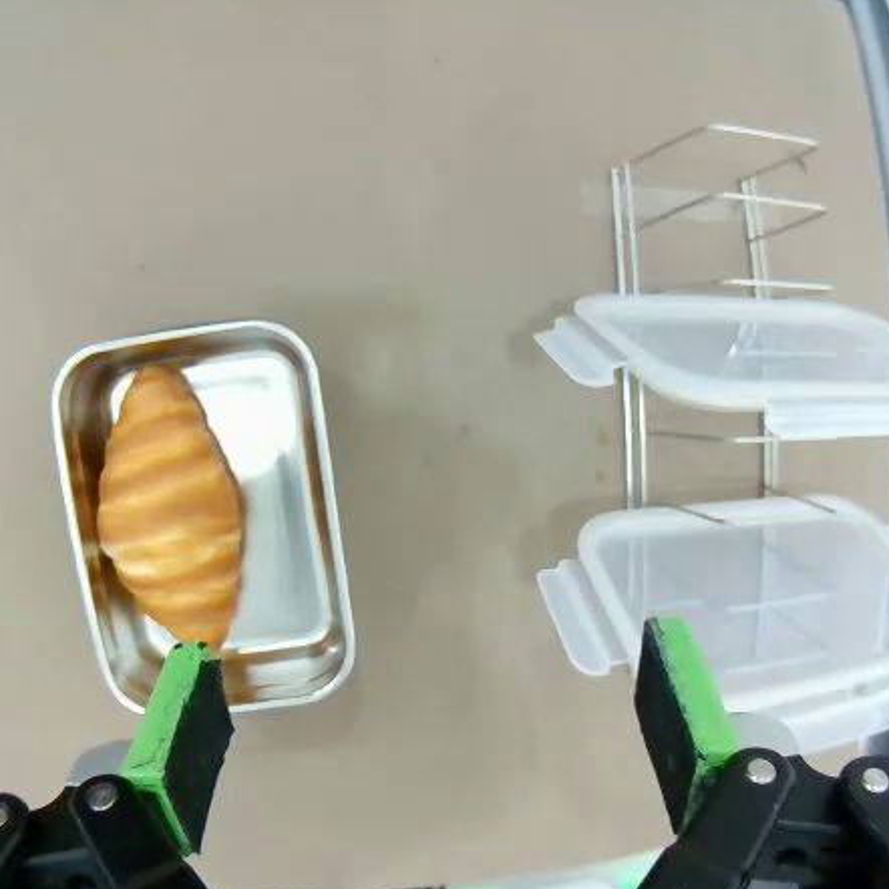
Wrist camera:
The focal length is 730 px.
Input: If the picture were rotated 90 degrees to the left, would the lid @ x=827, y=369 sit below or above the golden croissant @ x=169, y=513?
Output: Above
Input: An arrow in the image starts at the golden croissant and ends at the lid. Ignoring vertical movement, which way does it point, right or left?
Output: Right
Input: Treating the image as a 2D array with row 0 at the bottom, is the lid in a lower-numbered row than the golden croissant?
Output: No
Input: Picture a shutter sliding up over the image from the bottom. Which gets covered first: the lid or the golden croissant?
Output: The golden croissant
